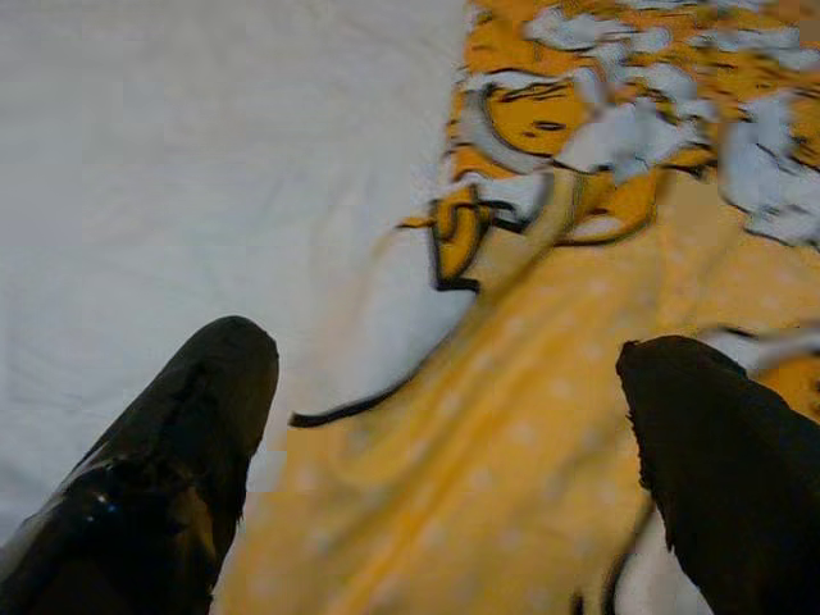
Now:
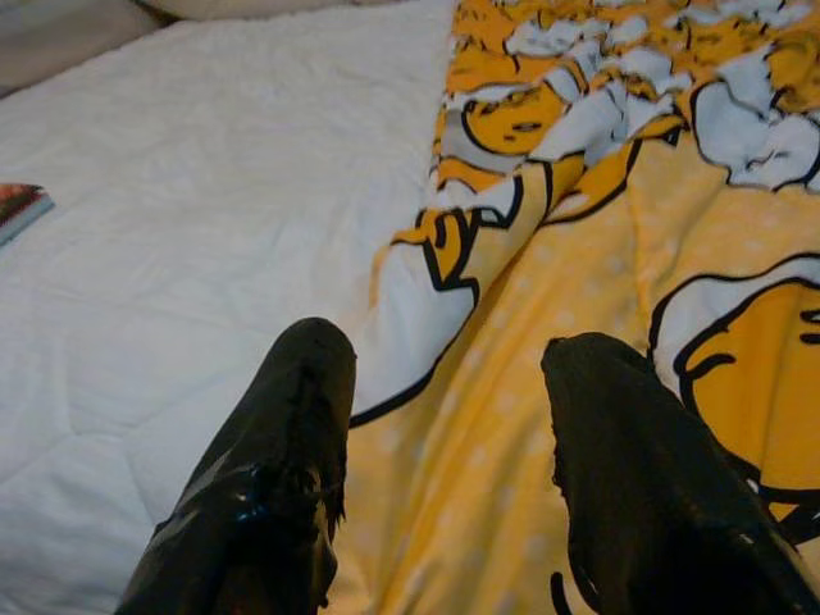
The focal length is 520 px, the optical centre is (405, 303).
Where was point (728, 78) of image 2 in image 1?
[753, 119]
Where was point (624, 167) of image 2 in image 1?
[651, 194]
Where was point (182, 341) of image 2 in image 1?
[155, 304]
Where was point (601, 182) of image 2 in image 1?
[628, 206]
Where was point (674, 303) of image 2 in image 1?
hidden
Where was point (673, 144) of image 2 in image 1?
[701, 179]
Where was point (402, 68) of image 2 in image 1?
[416, 30]
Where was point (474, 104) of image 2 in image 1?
[493, 88]
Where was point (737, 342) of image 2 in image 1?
hidden
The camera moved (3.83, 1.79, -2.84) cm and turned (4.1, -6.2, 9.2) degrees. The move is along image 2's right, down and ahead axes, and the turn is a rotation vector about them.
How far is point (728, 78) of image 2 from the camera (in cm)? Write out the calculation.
Same point in image 1: (753, 119)
Lens distortion: small
With the camera's turn undone = (753, 119) rotated by (-4.1, 6.2, -9.2) degrees = (796, 87)
Disparity in x = 796 - 728 = 68 px
Pixels from centre = 796 - 405 = 391 px
Depth = (focal length · move right - pixels from centre · move ahead) / disparity = (520 · 3.83 - 391 · (-2.84)) / 68 = (1991.6 - (-1110.44)) / 68 = 3102.04 / 68 = 45.6 cm
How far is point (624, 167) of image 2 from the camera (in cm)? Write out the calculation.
Same point in image 1: (651, 194)
Lens distortion: small
With the camera's turn undone = (651, 194) rotated by (-4.1, 6.2, -9.2) degrees = (700, 183)
Disparity in x = 700 - 624 = 76 px
Pixels from centre = 700 - 405 = 295 px
Depth = (focal length · move right - pixels from centre · move ahead) / disparity = (520 · 3.83 - 295 · (-2.84)) / 76 = (1991.6 - (-837.8)) / 76 = 2829.4 / 76 = 37.2 cm
